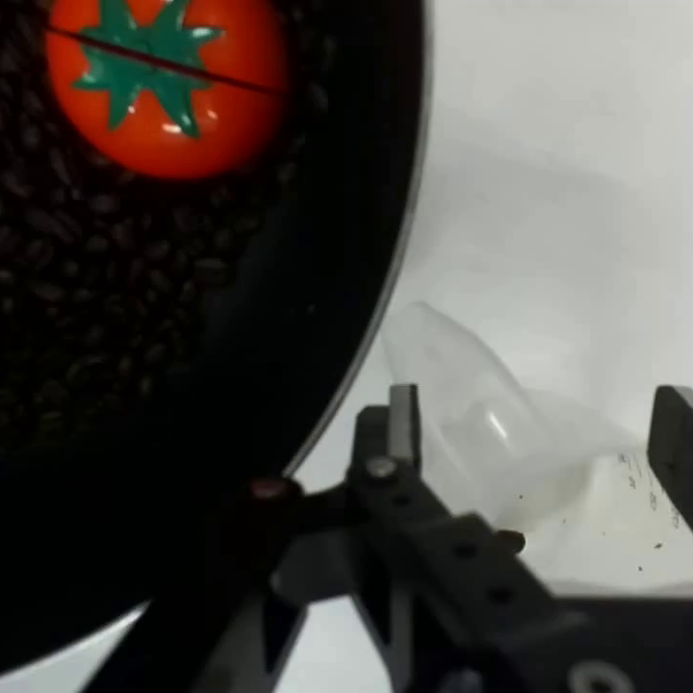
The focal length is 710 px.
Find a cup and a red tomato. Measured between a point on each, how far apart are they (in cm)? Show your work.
Cup: at (607, 520), depth ≈ 28.2 cm
Red tomato: at (173, 153), depth ≈ 17.8 cm
Difference across the image ≈ 18.3 cm
Depth difference = 28.2 − 17.8 = 10.4 cm
Distance = √(difference across the image² + depth difference²) = √(18.3² + 10.4²) = 21.0 cm
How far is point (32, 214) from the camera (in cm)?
21.0
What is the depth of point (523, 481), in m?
0.269
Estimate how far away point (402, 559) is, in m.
0.100
